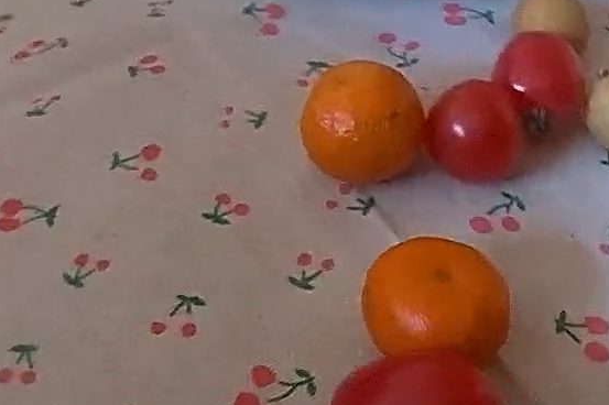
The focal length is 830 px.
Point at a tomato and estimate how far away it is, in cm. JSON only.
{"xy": [475, 141], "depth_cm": 21.7}
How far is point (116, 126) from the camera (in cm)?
24.0
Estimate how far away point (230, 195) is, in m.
0.227
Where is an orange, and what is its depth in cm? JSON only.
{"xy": [425, 291], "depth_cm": 18.1}
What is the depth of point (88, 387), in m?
0.190
